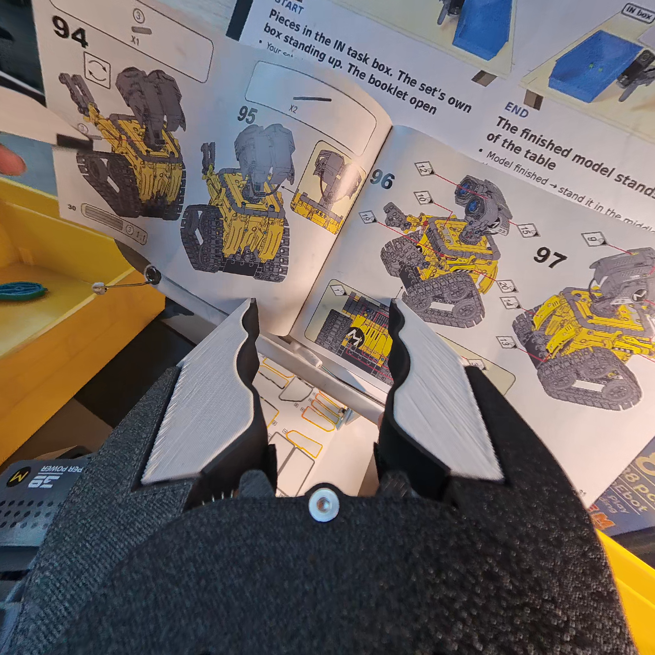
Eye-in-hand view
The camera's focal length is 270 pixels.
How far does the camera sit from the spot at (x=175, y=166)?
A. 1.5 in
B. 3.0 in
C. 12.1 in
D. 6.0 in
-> D.
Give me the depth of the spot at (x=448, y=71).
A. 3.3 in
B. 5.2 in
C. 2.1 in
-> B.
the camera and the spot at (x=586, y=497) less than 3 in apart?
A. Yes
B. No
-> B.
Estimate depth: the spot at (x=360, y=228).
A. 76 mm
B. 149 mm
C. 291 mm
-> B.
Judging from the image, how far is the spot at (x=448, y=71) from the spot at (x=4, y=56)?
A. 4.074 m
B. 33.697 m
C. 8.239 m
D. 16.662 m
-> A.
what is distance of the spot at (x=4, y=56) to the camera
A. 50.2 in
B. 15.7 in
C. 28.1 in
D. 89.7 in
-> D.
